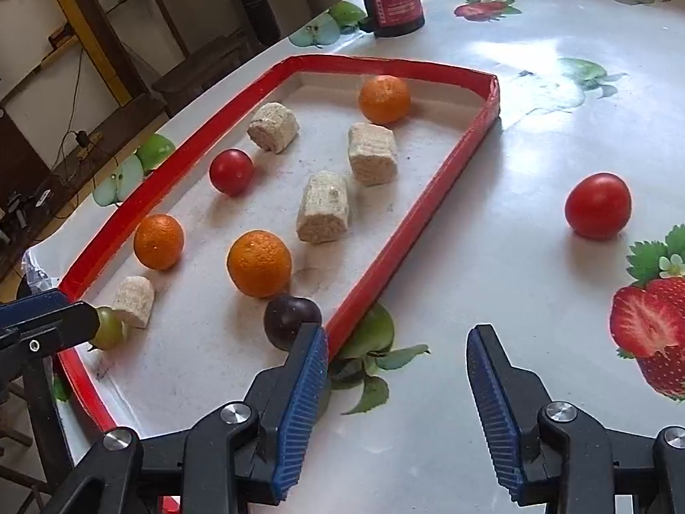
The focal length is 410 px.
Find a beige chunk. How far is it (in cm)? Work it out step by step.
Location: (325, 207)
Edges: (320, 243), (326, 170)
Apparent size = sqrt((326 - 320)**2 + (243 - 170)**2) = 73 px
Physical size ~ 4.0 cm
Depth = focal length * physical size / apparent size = 410 * 4.0 / 73 = 22.5 cm
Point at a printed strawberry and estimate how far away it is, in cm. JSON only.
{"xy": [649, 324], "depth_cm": 15.6}
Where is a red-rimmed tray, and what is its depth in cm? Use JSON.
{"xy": [143, 385], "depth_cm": 19.1}
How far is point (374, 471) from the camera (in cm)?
14.7
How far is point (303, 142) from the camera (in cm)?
29.6
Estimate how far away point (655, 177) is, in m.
0.205
